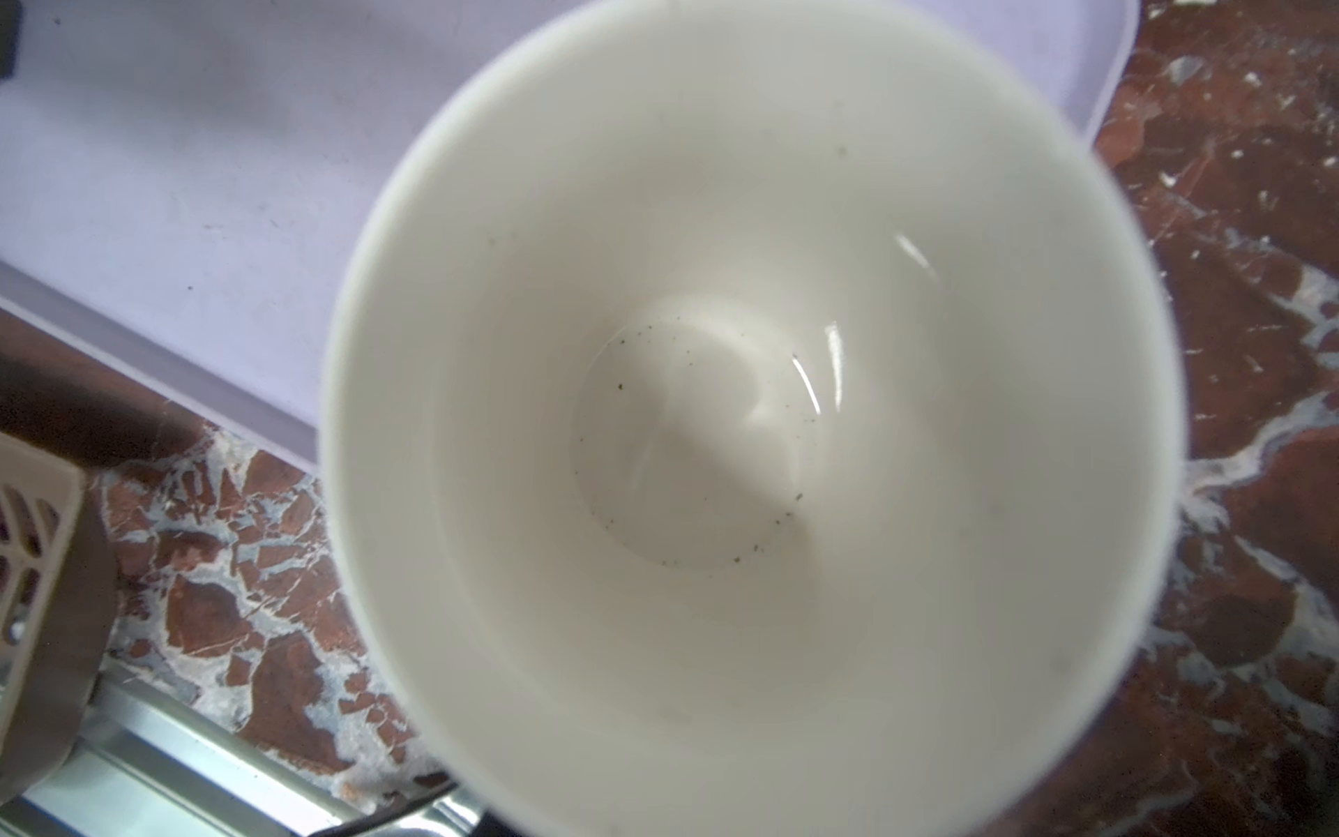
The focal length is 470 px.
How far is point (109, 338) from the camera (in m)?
0.137
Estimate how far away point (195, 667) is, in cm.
13.9
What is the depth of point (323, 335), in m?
0.140
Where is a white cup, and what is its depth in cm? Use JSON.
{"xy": [755, 423], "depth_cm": 12.4}
